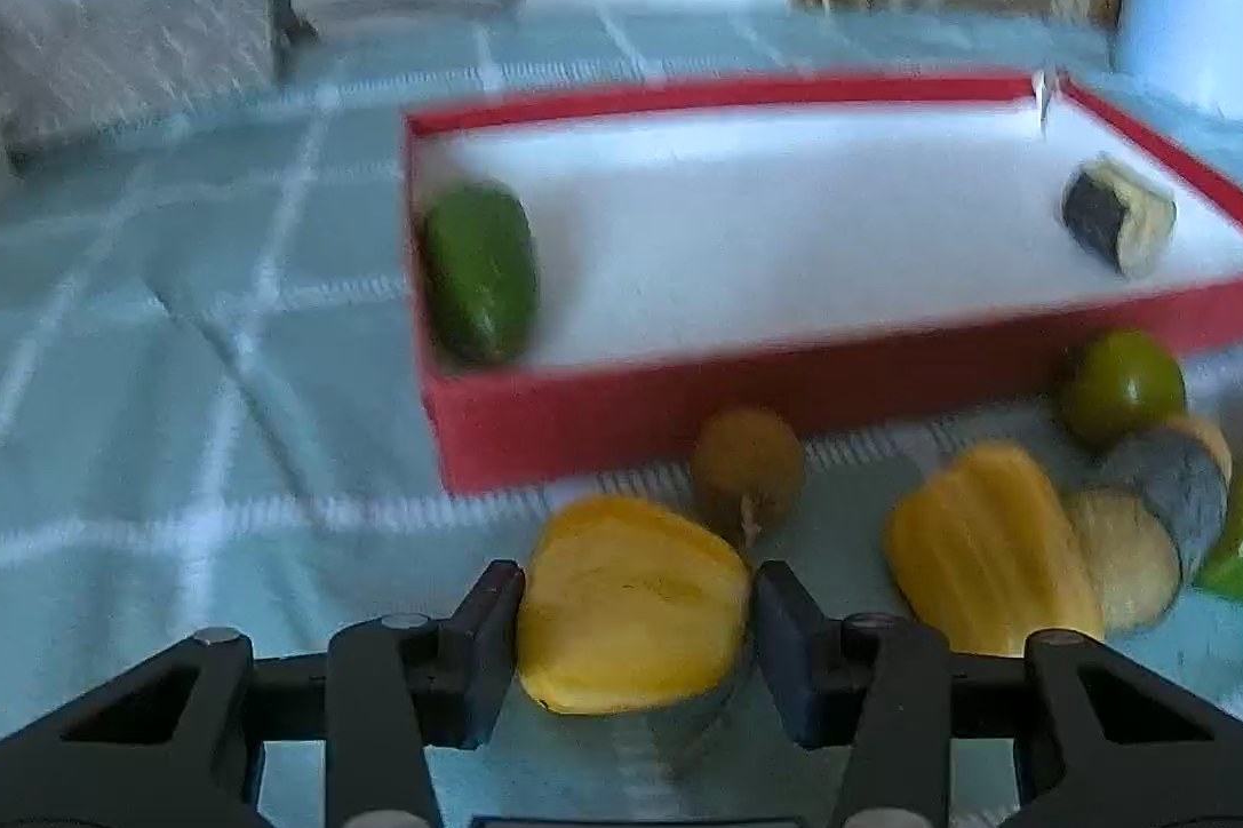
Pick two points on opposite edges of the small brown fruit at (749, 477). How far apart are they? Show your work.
True size ≈ 2.7 cm
Opposite edges: (700, 428), (786, 514)
Size in the image = √((786 − 700)² + (514 − 428)²) = 122 px
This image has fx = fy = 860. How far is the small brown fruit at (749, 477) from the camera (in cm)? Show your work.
Depth = focal length × true size / size in the image = 860 × 2.7 / 122 = 19.0 cm
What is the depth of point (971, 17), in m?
0.659
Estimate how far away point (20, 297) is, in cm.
27.2
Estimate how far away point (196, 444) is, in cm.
20.9
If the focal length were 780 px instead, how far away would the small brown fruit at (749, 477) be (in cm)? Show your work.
Depth = focal length × true size / size in the image = 780 × 2.7 / 122 = 17.3 cm
